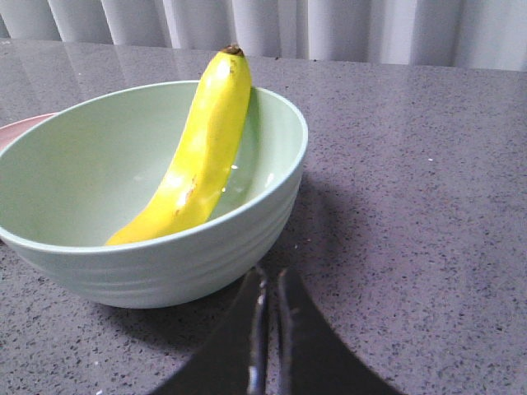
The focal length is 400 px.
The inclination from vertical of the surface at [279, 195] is 8°.
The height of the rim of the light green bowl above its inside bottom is 3 in.
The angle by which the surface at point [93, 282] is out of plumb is 13°.
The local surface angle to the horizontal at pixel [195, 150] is 44°.
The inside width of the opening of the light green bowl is 7 in.
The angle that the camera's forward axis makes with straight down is 53°.
